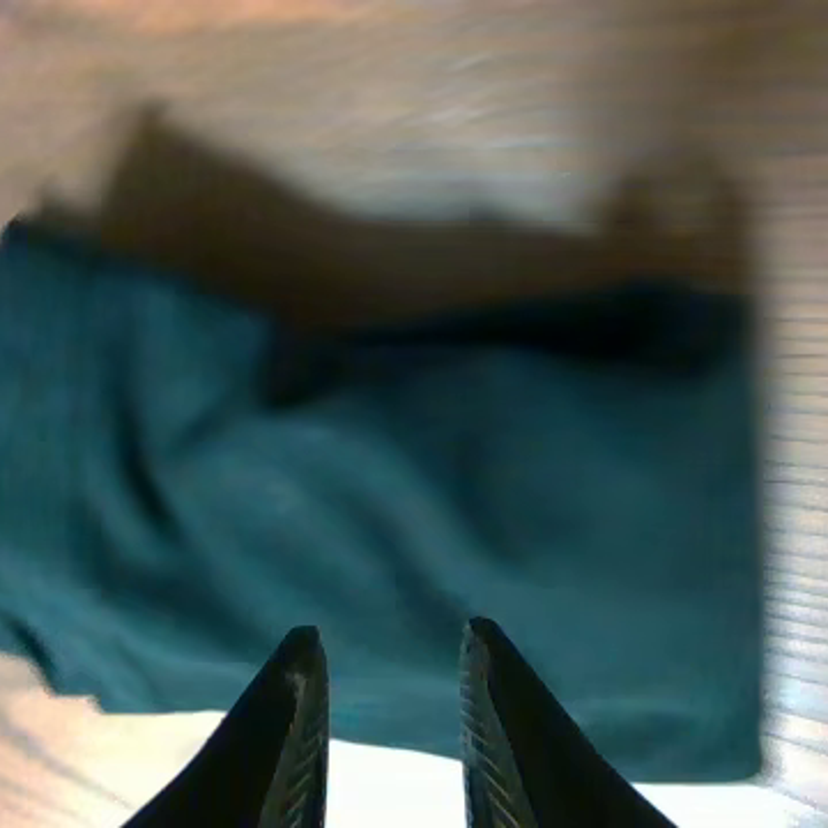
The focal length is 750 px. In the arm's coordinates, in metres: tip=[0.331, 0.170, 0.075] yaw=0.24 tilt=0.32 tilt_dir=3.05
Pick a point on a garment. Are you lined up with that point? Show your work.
Garment: pixel (169, 479)
Where the gripper would land: (491, 472)
Offset right in the picture ≈ -0.076 m
Offset up in the picture ≈ -0.010 m
Picture right, in the arm's axes = (cos(yaw), sin(yaw)) = (cos(0.24), sin(0.24)) = (0.971, 0.238)
Picture up, in the arm's axes = (-sin(yaw), cos(yaw)) = (-0.238, 0.971)
Move = offset right * picture right + offset up * picture up = -0.076 * (0.971, 0.238) + (-0.010) * (-0.238, 0.971) = (-0.071, -0.028) m
Target = tip + move = (0.331, 0.170) + (-0.071, -0.028) = (0.260, 0.142) m
Length of the move = sqrt((-0.071)^2 + (-0.028)^2) = 0.076 m
Lined up (within 0.02 m)? 0.076 >= 0.02, so no
